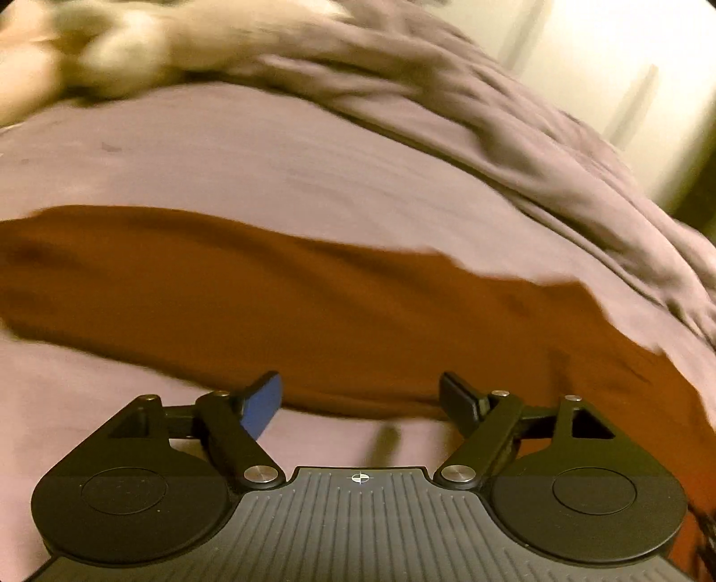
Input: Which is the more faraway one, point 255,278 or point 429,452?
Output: Point 255,278
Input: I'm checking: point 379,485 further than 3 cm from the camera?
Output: Yes
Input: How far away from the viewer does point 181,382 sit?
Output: 15.2 cm
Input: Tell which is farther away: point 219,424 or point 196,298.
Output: Point 196,298
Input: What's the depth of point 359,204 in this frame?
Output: 32.8 cm
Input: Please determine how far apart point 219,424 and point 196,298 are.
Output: 12.9 cm
